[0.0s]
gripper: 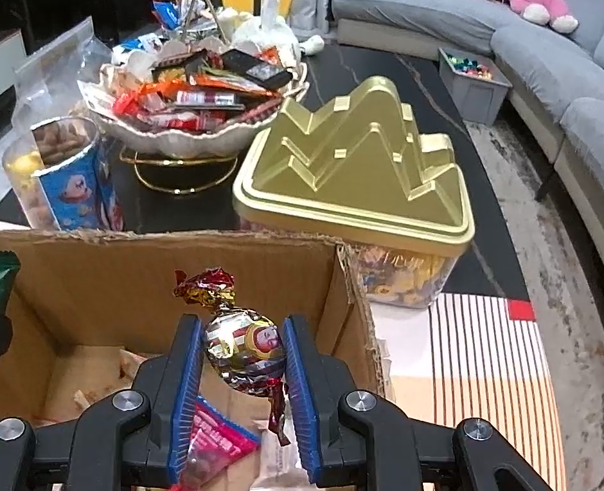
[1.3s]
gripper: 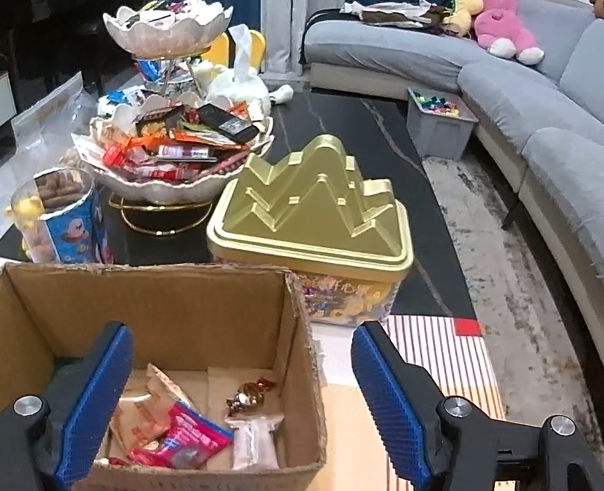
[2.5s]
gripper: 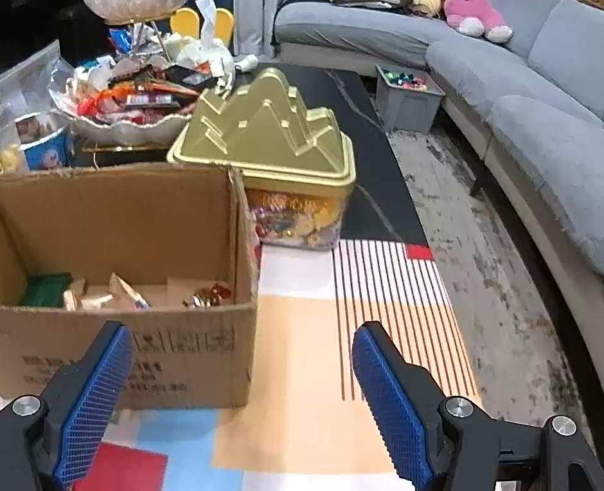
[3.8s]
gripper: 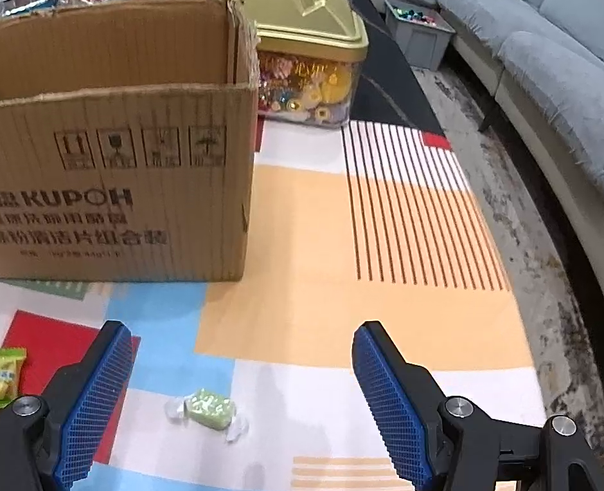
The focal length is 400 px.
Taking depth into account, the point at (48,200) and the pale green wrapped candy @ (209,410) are 145 mm apart.
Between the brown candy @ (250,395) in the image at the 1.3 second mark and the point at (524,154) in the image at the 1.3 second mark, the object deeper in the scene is the point at (524,154) in the image at the 1.3 second mark.
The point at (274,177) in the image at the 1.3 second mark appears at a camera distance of 379 mm.
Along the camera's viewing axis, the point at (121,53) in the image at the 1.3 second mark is 1940 mm out.
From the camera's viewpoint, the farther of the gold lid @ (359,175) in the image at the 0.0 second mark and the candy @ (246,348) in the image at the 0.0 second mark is the gold lid.
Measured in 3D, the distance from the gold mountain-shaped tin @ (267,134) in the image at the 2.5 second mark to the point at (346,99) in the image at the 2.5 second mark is 535 mm.
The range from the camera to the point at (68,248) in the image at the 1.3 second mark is 353 mm.
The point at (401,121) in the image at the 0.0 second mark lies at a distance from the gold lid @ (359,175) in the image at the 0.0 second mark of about 53 mm.
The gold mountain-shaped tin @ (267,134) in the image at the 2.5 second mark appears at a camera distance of 396 mm.
